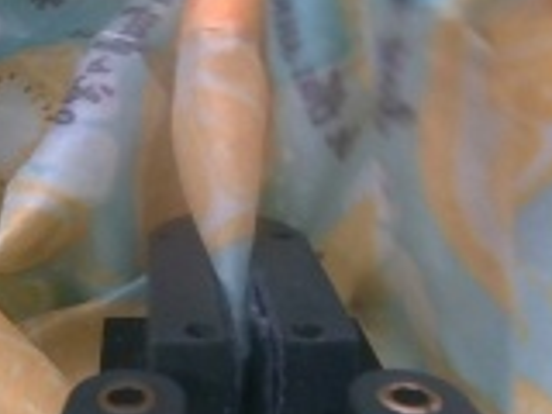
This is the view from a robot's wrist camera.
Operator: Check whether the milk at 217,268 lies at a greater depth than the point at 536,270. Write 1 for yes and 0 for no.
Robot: can't see any milk
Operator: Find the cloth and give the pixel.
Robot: 225,112
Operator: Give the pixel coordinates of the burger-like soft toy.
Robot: not in the image
